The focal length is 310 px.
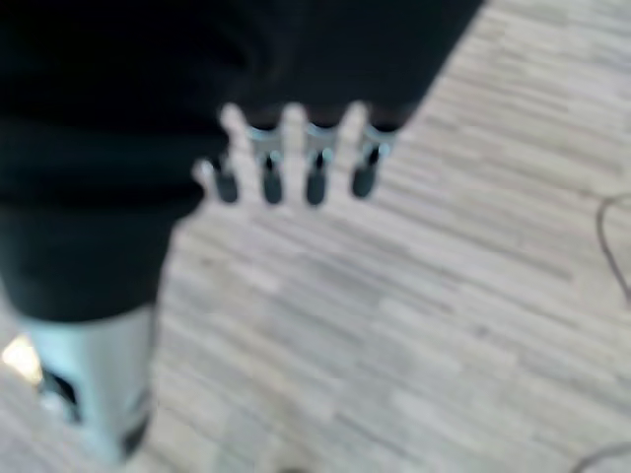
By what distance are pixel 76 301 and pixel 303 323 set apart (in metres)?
0.56

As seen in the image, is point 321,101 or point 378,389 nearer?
point 321,101

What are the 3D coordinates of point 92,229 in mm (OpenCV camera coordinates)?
(-46, -5, 69)

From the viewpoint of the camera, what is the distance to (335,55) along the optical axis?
0.07 meters

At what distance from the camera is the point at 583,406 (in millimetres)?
507

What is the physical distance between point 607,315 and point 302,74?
0.77m

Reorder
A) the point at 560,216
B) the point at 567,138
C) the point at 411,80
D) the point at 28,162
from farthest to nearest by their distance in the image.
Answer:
the point at 567,138
the point at 560,216
the point at 411,80
the point at 28,162

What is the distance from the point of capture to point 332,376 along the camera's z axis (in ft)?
1.85

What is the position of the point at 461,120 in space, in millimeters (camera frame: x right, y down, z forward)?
(431, -350, 834)

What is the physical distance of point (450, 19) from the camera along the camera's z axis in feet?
0.23

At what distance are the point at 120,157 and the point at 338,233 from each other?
65.7 cm

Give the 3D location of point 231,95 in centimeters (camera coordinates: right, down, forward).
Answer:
(-1.6, -3.6, 7.2)

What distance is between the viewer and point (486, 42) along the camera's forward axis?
0.98m

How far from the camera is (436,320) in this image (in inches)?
23.52

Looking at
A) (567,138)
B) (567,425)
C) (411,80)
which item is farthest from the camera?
(567,138)

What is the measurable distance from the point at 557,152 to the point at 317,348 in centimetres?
75.2

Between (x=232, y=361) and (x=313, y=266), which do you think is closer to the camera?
(x=232, y=361)

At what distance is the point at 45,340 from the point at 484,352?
643 mm

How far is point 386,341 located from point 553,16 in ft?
4.10

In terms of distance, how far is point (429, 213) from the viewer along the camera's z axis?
71.3cm

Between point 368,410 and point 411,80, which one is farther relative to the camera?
point 368,410

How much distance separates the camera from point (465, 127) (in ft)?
2.70

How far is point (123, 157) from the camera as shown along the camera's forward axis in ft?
0.21
